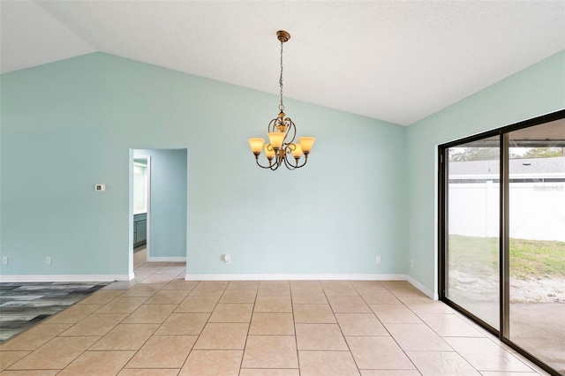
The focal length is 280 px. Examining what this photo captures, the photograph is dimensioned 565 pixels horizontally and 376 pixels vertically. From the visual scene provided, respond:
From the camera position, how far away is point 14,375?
7.14 ft

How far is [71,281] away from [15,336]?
1784mm

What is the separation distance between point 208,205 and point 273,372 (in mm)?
2732

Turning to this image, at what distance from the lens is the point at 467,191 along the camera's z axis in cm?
324

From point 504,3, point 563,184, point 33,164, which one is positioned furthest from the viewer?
point 33,164

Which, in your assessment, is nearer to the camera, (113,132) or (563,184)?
(563,184)

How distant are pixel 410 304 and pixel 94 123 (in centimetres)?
528

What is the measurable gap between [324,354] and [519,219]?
6.83ft

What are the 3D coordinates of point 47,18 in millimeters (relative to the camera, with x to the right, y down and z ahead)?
(-2874, -2076, 3457)

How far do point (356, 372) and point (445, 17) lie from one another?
270cm

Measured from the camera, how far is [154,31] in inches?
129

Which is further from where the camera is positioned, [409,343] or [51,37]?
[51,37]

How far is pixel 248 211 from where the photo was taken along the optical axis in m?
4.43

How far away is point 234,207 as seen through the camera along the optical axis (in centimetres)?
443

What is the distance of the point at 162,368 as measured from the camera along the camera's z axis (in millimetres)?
2260

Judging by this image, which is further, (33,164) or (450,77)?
(33,164)

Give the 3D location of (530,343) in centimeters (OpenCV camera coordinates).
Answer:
(212, 133, 242)

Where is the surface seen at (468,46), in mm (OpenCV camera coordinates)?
(1447, -1103, 2203)

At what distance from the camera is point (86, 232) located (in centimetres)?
445

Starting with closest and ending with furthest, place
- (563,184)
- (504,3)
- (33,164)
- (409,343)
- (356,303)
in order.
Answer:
(504,3)
(563,184)
(409,343)
(356,303)
(33,164)

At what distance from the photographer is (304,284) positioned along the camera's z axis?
4254 mm

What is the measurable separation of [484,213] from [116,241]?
5.00 metres

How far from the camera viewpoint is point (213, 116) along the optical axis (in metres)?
4.45
